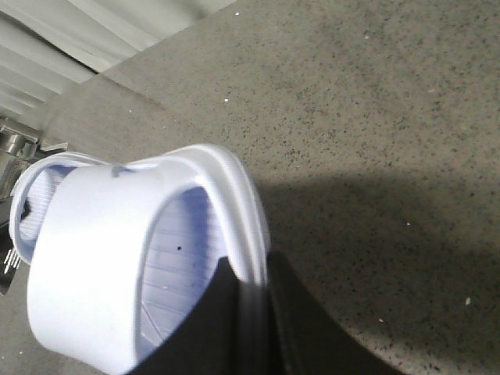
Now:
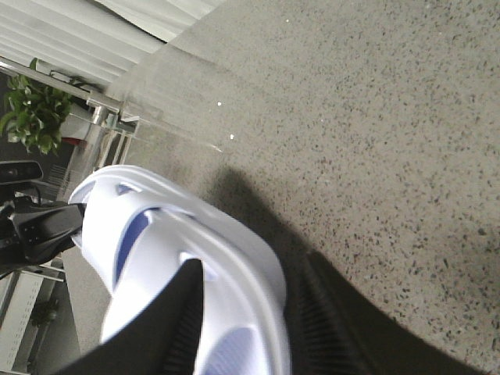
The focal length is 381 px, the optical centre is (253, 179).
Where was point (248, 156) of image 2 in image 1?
hidden
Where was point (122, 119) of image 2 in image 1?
[41, 148]
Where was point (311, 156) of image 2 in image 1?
[276, 149]
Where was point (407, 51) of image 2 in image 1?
[350, 66]
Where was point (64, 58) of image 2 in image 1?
out of view
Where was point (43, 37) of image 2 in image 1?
out of view
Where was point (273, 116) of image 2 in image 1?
[235, 123]
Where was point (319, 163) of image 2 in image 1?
[285, 153]
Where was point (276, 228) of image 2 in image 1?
hidden
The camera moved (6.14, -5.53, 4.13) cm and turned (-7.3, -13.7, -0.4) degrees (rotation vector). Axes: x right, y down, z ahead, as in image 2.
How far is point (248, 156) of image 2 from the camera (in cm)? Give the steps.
In image 1: hidden, so can't triangulate
Depth ≈ 38.2 cm
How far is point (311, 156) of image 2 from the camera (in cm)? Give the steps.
In image 1: (276, 149)
Lens distortion: small
With the camera's turn undone = (276, 149) rotated by (7.3, 13.7, 0.4) degrees = (373, 97)
Parallax in x = 373 - 311 = 62 px
Pixels from centre = 373 - 253 = 120 px
Depth = (focal length × move right - pixels from centre × move ahead) / parallax = (381 × 6.14 - 120 × 4.13) / 62 = (2339.34 - 495.6) / 62 = 1843.74 / 62 = 29.7 cm
